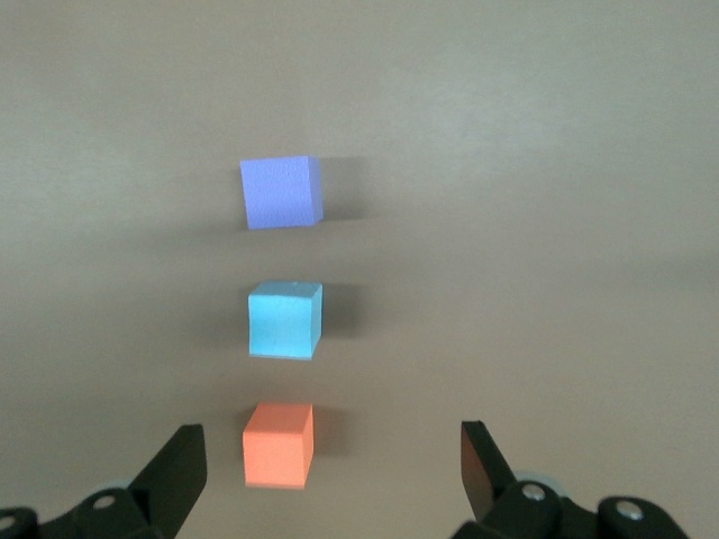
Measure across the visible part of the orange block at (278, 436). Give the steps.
True span ≈ 8.5 cm
Edge pixels: (278, 403), (278, 487)
Span in the image = 487 - 403 = 84 px
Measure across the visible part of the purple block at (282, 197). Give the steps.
True span ≈ 5.8 cm
Edge pixels: (279, 157), (285, 225)
Span in the image = √((285 - 279)² + (225 - 157)²) = 68 px
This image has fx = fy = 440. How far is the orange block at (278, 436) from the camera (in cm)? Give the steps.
Distance from the camera = focal length · true span / span in the image = 440 · 8.5 / 84 = 44.5 cm
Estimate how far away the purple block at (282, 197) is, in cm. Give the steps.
Distance from the camera = focal length · true span / span in the image = 440 · 5.8 / 68 = 37.5 cm
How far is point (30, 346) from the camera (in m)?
0.492
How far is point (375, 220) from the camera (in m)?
0.437
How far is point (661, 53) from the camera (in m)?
0.387
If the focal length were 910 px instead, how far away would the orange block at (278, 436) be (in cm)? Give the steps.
Distance from the camera = focal length · true span / span in the image = 910 · 8.5 / 84 = 92.1 cm
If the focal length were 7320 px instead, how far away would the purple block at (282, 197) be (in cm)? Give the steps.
Distance from the camera = focal length · true span / span in the image = 7320 · 5.8 / 68 = 624.4 cm
